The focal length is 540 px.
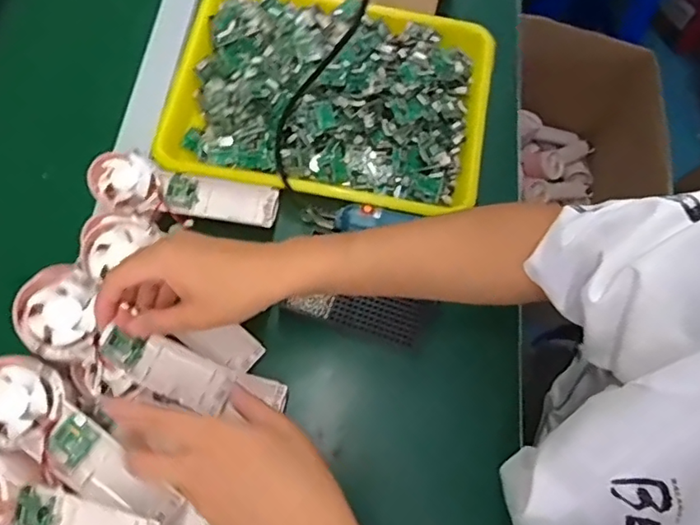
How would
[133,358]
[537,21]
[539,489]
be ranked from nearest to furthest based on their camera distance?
1. [539,489]
2. [133,358]
3. [537,21]

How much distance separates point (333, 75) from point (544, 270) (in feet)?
0.944

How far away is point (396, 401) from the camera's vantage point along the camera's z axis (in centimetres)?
54.5

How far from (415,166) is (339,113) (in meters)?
0.095

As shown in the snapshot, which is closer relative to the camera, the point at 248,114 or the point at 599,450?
the point at 599,450

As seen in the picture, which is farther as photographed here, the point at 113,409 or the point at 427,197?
the point at 427,197

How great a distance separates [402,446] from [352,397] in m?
0.068

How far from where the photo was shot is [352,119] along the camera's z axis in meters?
0.552

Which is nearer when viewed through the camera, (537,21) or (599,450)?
(599,450)

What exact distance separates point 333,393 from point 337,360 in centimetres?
3.4

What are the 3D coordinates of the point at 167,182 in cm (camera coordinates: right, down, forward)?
(-18.2, -8.0, 53.7)

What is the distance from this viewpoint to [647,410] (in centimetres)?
28.8

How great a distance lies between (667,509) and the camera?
300 millimetres

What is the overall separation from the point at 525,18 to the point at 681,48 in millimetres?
767

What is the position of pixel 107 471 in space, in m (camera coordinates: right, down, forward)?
(-0.185, 0.160, 0.412)

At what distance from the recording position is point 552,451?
0.328 metres

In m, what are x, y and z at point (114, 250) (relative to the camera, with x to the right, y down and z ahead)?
(-0.196, -0.010, 0.446)

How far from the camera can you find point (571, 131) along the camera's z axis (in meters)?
1.229

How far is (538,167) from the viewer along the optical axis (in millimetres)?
1202

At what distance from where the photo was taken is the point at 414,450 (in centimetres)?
53.0

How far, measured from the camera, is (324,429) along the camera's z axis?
52.8 cm

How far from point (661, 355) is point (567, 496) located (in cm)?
10.7

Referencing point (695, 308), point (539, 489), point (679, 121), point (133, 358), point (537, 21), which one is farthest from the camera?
point (679, 121)
